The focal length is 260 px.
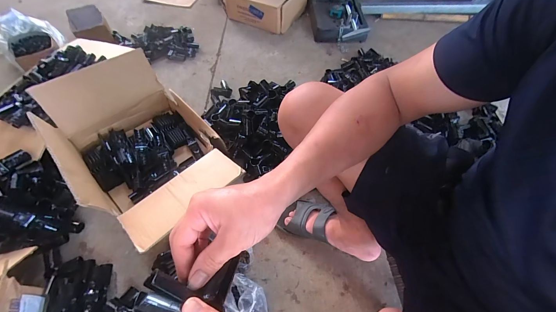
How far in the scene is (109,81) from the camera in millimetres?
743

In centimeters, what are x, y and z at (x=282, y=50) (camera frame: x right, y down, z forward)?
(2.0, -49.8, 119.7)

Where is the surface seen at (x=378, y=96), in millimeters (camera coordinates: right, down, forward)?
(136, -80, 346)

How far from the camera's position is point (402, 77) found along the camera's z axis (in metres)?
0.341

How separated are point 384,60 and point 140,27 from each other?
131.0 cm

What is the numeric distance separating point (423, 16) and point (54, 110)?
68.13 inches

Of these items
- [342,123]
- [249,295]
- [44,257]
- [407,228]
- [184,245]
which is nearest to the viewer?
[184,245]

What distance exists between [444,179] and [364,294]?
38.9cm

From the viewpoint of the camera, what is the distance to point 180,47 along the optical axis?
119.8cm

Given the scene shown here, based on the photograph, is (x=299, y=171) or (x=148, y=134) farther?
(x=148, y=134)

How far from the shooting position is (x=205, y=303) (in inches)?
9.57

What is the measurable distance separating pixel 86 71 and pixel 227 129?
425mm

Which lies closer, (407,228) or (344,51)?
(407,228)

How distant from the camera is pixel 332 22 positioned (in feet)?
4.055

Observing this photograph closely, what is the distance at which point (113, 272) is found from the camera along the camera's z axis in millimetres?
672

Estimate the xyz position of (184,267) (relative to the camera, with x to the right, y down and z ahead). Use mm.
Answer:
(-98, 116, 265)

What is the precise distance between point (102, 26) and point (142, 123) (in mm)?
748

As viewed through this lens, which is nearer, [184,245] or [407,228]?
[184,245]

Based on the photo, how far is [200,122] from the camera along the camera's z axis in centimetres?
79.0

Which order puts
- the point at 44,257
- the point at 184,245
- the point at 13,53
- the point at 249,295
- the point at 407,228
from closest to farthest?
the point at 184,245, the point at 407,228, the point at 249,295, the point at 44,257, the point at 13,53

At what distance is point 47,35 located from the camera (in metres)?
1.206

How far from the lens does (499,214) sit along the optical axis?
0.907 feet

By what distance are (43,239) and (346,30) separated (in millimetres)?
1361
